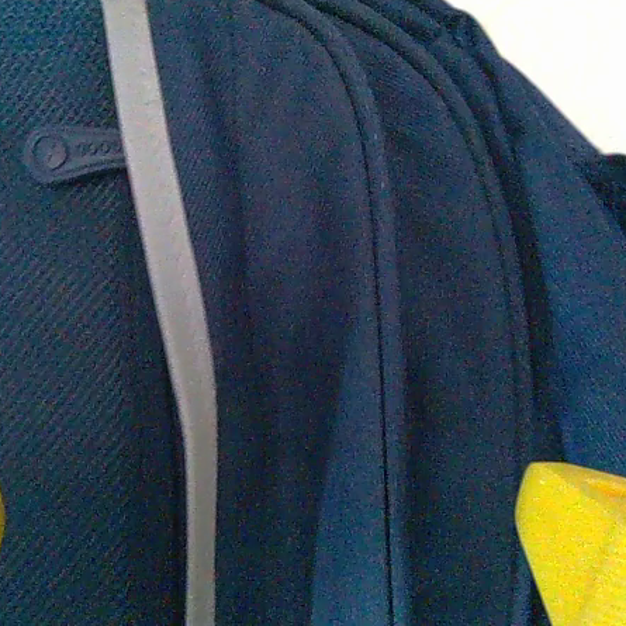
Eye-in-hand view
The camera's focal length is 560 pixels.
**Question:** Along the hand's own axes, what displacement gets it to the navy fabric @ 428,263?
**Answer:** 3.7 centimeters right, then 2.4 centimeters up, then 4.3 centimeters forward

